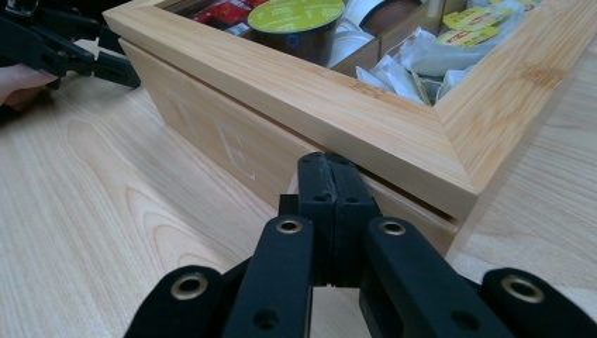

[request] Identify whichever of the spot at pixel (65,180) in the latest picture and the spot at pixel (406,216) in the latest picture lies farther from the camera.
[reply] the spot at pixel (65,180) in the latest picture
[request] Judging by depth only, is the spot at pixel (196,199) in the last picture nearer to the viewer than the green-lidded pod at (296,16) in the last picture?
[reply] no
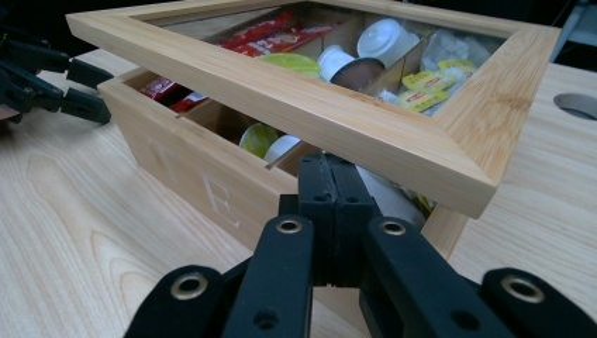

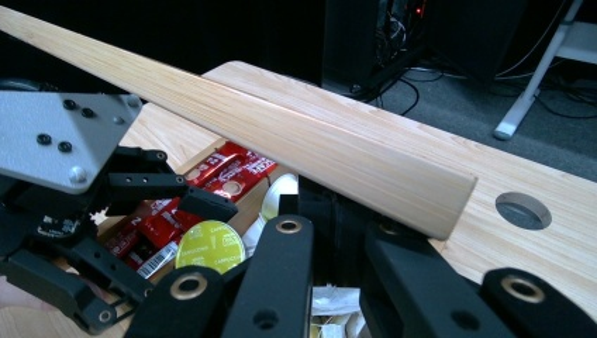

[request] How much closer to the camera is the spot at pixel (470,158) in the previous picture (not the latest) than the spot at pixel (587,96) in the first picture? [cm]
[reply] 13.3cm
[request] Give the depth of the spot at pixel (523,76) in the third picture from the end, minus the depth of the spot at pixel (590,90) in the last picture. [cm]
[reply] -142.4cm
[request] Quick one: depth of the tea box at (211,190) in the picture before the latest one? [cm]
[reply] approx. 17.8cm
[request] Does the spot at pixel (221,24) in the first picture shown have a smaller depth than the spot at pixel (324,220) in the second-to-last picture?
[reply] no
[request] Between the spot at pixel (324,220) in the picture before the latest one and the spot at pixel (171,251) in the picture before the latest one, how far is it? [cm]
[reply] approx. 15.1cm
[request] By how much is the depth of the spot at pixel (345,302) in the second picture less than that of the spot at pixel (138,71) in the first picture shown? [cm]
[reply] 7.7cm
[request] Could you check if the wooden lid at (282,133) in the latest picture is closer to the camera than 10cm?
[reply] yes
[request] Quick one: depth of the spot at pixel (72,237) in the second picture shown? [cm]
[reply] approx. 20.7cm
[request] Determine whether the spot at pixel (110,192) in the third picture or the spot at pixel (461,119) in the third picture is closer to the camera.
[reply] the spot at pixel (110,192) in the third picture
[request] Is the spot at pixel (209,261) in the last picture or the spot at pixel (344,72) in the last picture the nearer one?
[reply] the spot at pixel (209,261) in the last picture
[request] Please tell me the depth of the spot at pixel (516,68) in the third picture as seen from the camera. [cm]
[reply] approx. 159.9cm
